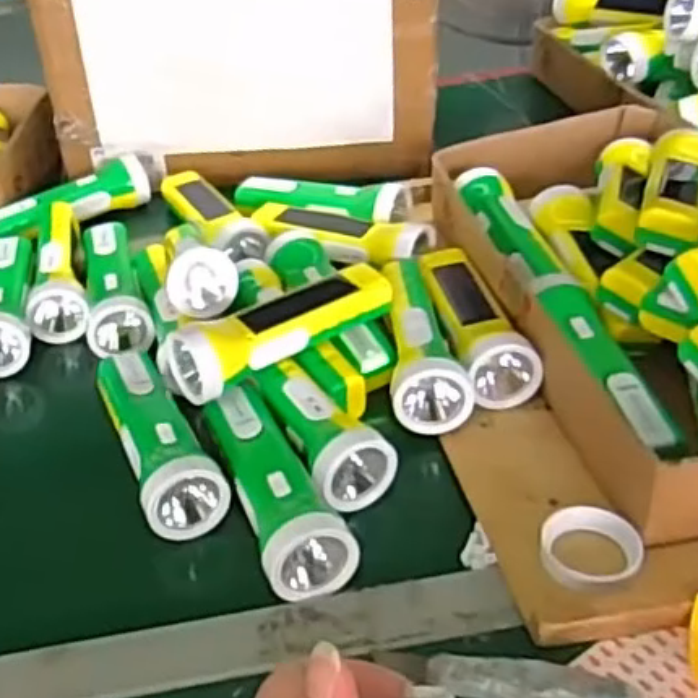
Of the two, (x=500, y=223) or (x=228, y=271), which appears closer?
(x=228, y=271)

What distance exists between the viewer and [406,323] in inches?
26.44

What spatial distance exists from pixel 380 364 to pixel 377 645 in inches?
8.53

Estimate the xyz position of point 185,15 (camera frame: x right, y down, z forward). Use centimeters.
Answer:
(-15.9, -32.6, 86.7)

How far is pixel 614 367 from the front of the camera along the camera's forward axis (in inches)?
25.33

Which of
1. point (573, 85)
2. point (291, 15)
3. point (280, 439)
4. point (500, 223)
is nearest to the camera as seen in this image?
point (280, 439)

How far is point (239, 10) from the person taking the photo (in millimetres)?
867

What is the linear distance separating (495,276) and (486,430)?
0.406ft

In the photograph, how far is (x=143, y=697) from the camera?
497 mm

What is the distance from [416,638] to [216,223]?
42.7 cm

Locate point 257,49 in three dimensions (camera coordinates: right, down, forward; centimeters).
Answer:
(-9.1, -29.7, 89.0)

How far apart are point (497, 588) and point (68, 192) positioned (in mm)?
569

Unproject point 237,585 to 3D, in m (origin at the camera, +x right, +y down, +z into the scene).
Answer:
(-0.074, 0.154, 0.612)

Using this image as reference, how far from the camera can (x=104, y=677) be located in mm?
503

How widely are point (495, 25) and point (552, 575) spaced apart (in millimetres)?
1030

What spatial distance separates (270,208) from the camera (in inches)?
33.40

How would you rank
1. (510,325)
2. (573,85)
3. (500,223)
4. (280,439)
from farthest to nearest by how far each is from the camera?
1. (573,85)
2. (500,223)
3. (510,325)
4. (280,439)

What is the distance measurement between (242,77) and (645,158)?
1.263 ft

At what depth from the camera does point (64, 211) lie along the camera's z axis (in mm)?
852

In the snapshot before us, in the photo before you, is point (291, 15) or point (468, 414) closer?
point (468, 414)

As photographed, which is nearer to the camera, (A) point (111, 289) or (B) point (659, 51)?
(A) point (111, 289)

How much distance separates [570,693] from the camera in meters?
0.474

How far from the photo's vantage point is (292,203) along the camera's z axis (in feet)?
2.867
